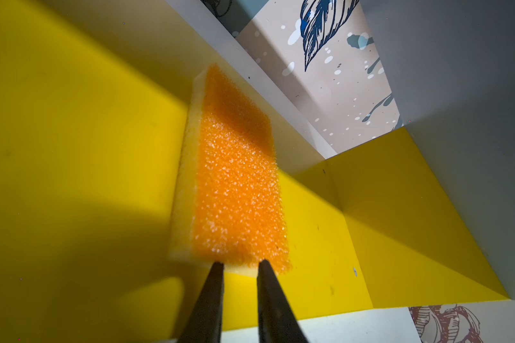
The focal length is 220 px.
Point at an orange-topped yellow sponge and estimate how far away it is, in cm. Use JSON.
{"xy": [227, 220], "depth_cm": 9.8}
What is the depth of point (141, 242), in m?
0.086
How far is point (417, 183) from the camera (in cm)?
27.4
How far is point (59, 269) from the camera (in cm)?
6.5
